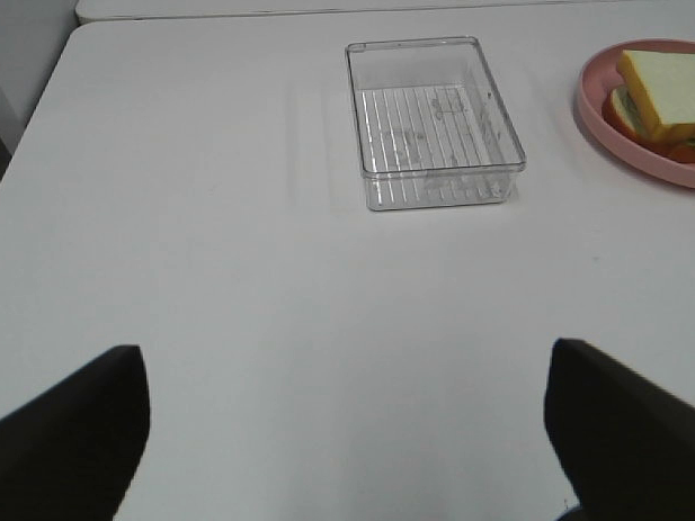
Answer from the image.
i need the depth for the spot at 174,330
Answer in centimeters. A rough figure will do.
41 centimeters from the camera.
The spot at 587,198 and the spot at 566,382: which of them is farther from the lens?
The more distant is the spot at 587,198.
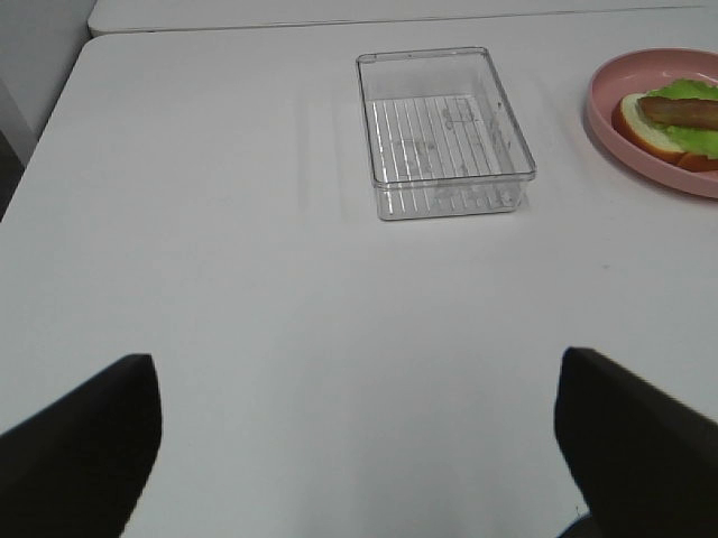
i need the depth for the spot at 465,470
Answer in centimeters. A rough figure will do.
34 centimeters from the camera.
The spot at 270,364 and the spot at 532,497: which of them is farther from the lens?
The more distant is the spot at 270,364.
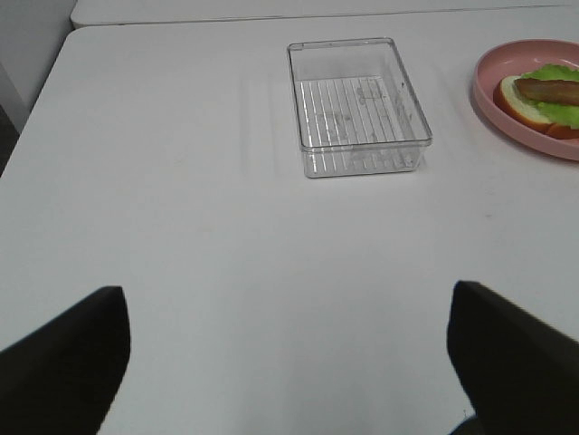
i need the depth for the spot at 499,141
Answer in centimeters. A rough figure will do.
51 centimeters from the camera.
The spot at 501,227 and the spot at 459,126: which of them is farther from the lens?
The more distant is the spot at 459,126.
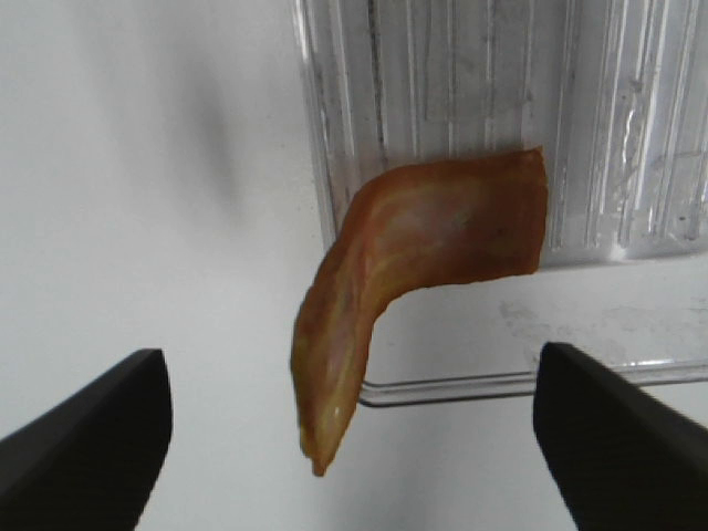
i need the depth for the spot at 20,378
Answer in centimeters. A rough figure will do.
21 centimeters from the camera.
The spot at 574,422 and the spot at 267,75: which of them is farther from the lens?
The more distant is the spot at 267,75.
